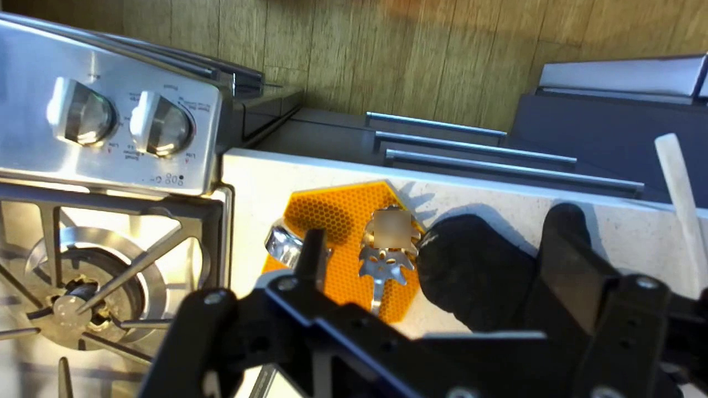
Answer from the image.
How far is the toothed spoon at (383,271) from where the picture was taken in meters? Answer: 0.423 m
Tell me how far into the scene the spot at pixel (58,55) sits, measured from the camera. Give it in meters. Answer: 0.382 m
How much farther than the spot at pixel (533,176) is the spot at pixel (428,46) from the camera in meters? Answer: 0.824 m
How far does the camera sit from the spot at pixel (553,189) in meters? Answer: 0.450 m
